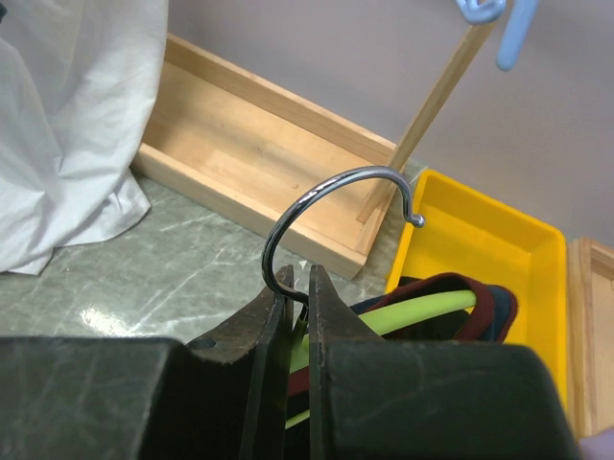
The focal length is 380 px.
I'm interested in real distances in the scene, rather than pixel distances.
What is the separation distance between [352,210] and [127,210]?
0.317m

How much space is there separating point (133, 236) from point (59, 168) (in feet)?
0.407

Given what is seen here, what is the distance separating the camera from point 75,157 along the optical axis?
0.476 metres

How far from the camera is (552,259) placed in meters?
0.569

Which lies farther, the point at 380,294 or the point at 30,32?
the point at 380,294

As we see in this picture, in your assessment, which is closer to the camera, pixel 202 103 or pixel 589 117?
pixel 589 117

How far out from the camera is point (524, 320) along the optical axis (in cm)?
55.1

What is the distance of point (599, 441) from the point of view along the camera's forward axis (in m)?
0.425

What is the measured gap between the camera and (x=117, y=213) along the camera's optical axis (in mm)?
484

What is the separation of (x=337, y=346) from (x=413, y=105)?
630 millimetres

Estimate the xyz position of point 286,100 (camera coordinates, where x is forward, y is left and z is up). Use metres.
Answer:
(0.623, 0.047, 0.212)

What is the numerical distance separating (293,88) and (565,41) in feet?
1.332

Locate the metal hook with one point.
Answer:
(308, 199)

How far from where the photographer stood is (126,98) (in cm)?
48.9

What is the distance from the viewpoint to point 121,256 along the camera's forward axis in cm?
47.1

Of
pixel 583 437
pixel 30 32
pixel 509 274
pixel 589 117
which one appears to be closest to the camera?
pixel 30 32

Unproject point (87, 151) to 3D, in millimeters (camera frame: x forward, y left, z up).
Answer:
(478, 290, 97)

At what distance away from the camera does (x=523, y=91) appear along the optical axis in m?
0.527
